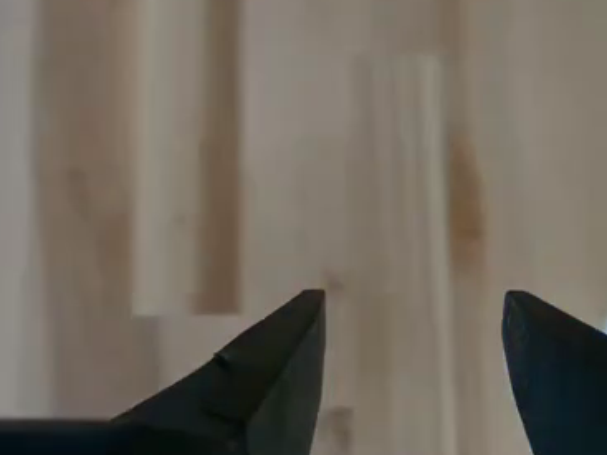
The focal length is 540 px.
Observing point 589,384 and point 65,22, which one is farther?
point 65,22

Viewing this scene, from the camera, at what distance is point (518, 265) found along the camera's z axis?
233 mm

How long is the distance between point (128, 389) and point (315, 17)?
0.181 meters

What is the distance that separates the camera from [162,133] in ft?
0.792

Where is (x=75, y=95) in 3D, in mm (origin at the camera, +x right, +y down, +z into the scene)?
(-97, -57, 243)

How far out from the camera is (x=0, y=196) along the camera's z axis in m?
0.240

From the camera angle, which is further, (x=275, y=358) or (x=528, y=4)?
(x=528, y=4)

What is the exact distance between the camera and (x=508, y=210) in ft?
0.769

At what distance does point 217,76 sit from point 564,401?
0.205 meters

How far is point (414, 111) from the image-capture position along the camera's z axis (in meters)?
0.239

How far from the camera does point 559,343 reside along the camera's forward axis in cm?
7.8

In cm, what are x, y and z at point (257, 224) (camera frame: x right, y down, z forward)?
(-1.9, -0.1, 23.7)

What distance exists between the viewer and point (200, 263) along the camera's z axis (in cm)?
23.7

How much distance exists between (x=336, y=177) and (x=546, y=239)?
10.0 centimetres

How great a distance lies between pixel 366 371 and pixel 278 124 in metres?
0.115

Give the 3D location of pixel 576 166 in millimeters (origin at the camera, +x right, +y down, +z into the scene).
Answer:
(127, -29, 235)

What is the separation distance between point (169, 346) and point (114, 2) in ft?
0.498

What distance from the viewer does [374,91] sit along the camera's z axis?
24.0 cm

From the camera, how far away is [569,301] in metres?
0.231
